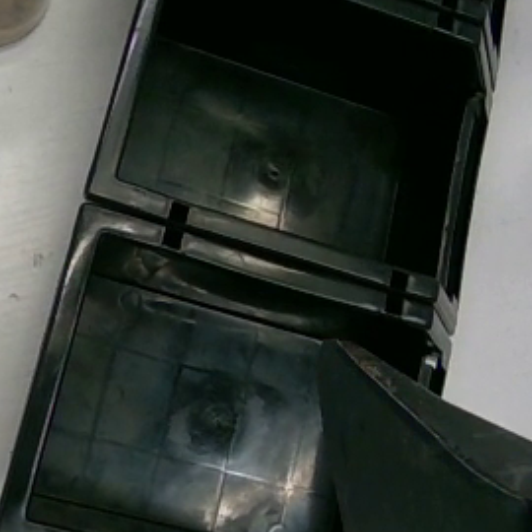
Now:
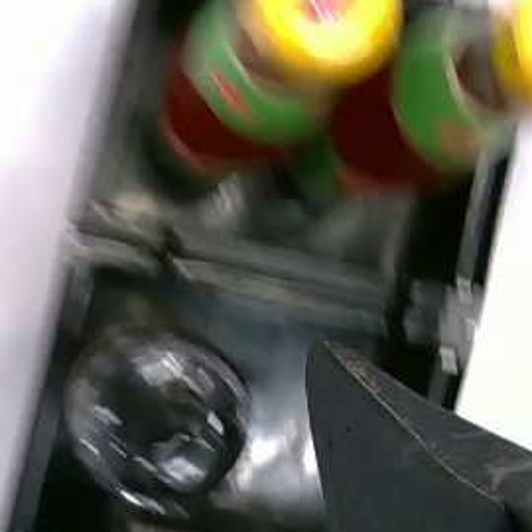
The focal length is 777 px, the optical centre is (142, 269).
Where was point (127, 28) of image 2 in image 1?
out of view
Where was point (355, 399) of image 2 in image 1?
on the gripper
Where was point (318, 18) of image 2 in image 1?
out of view
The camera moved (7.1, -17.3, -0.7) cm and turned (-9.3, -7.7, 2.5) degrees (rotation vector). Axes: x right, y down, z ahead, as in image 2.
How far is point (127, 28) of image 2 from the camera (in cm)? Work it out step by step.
Match in image 1: out of view, so can't triangulate
Depth by eye ≈ 27.8 cm
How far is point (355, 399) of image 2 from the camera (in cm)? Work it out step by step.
Match in image 1: it moves with the camera, so can't triangulate
Depth by eye ≈ 11.3 cm
